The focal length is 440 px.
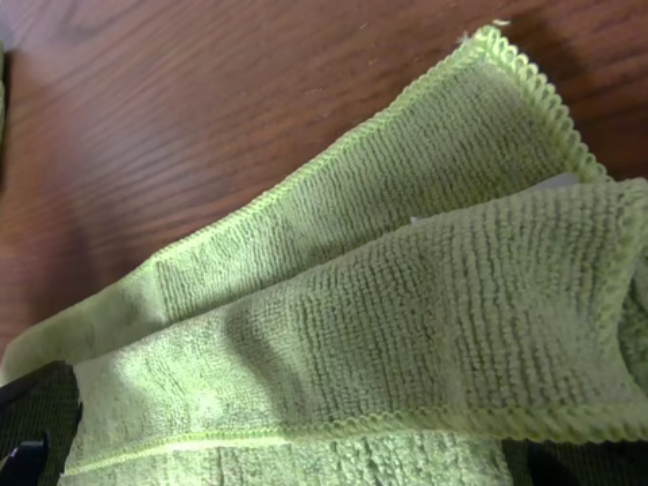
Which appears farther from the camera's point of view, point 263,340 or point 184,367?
point 184,367

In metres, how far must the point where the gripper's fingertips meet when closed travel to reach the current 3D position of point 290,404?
0.012

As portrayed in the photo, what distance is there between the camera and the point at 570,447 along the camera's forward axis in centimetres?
7.5

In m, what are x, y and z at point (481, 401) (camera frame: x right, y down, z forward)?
(0.026, 0.026, 0.074)

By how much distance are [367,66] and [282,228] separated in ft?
0.186

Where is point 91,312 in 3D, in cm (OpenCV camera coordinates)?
(-10.8, 3.2, 19.4)

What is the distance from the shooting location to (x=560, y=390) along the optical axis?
0.069m

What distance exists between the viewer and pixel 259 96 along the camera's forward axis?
16.2 cm

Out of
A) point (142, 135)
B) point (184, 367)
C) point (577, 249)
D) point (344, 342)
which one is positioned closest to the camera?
point (577, 249)

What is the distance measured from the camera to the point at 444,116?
0.114 metres

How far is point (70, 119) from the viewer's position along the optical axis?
0.821 ft

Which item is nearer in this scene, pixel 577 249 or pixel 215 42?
pixel 577 249

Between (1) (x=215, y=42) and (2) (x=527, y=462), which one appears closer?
(2) (x=527, y=462)

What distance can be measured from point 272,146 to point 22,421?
11.1cm

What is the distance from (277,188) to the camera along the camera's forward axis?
0.143m

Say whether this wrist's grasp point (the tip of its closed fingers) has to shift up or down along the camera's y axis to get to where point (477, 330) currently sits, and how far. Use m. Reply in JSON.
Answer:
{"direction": "up", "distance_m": 0.019}

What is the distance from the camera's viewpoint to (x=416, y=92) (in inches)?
4.64

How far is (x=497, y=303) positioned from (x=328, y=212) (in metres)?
0.063

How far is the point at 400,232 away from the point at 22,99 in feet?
1.076

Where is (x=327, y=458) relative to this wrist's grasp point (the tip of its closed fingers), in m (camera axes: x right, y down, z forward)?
(0.009, 0.024, 0.025)

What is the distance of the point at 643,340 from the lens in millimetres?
84

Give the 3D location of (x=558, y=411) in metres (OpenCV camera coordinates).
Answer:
(0.035, 0.025, 0.068)

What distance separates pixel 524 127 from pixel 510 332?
53mm

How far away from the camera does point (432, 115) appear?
0.115 metres

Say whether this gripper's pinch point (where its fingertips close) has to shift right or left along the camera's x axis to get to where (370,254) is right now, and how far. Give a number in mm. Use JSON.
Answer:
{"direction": "right", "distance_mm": 18}

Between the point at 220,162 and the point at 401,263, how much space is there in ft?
0.337

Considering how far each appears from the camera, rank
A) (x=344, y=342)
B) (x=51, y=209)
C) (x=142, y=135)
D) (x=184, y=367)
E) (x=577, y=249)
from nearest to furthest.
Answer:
(x=577, y=249), (x=344, y=342), (x=184, y=367), (x=142, y=135), (x=51, y=209)
